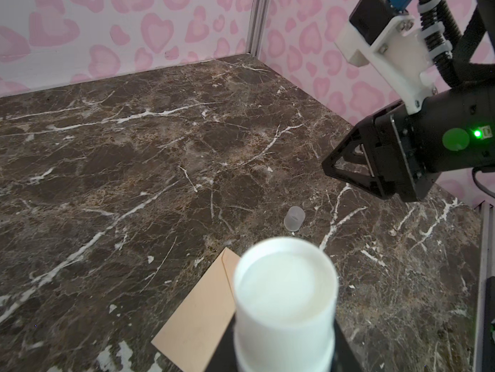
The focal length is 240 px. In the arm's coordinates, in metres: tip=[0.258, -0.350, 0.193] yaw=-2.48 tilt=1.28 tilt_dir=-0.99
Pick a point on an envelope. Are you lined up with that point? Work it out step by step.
Envelope: at (187, 338)
Spot straight below the gripper: (279, 313)
Gap right in the image: about -0.042 m
Gap up in the image: about 0.033 m (measured parallel to the ground, though from here the point appears below the landing spot)
Image right, in the arm's axes = (cos(yaw), sin(yaw)) = (cos(-2.48), sin(-2.48)) = (-0.789, -0.614)
Image up, in the arm's axes = (-sin(yaw), cos(yaw)) = (0.614, -0.789)
Move = gap right * image right + gap up * image up = -0.042 * (-0.789, -0.614) + 0.033 * (0.614, -0.789) = (0.053, 0.000) m
Goal = tip + move = (0.258, -0.350) + (0.053, 0.000) = (0.311, -0.350) m
Length of the move = sqrt(0.053^2 + 0.000^2) = 0.053 m
Lined up (within 0.02 m)? 0.053 >= 0.02, so no
